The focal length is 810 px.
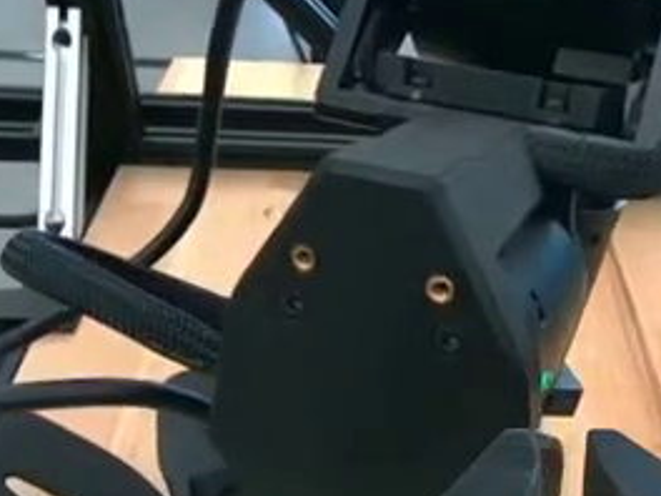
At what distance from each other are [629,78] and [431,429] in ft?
0.30

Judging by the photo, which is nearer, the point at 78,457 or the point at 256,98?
the point at 78,457

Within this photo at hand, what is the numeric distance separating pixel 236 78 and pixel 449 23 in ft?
1.75

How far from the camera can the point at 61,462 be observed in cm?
34.8

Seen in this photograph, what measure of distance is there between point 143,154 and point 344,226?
482mm

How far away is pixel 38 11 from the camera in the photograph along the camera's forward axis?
3172 mm

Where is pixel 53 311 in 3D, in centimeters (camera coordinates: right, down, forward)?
(-14.3, 3.5, 46.5)

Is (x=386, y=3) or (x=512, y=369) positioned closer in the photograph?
(x=512, y=369)

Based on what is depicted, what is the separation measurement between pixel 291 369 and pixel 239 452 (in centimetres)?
2.5

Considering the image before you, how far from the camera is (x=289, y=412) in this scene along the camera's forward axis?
16.3 cm

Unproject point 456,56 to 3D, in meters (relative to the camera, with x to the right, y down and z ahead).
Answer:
(0.031, -0.046, 0.199)

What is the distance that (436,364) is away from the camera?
0.15 meters

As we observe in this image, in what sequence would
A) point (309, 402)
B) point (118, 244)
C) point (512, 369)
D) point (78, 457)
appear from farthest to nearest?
point (118, 244) > point (78, 457) > point (309, 402) > point (512, 369)

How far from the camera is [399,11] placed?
0.662 ft

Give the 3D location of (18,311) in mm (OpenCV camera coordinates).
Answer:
(-160, 35, 466)

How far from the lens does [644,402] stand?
406mm

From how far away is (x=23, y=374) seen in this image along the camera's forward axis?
44.2 cm

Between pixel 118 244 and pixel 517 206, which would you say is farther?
pixel 118 244

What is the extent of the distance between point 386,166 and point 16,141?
0.52 m

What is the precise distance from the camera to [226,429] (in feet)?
0.56

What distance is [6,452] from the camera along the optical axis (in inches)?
13.42

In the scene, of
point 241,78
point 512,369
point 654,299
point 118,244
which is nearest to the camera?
point 512,369

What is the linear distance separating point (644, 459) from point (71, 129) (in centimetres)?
49.8
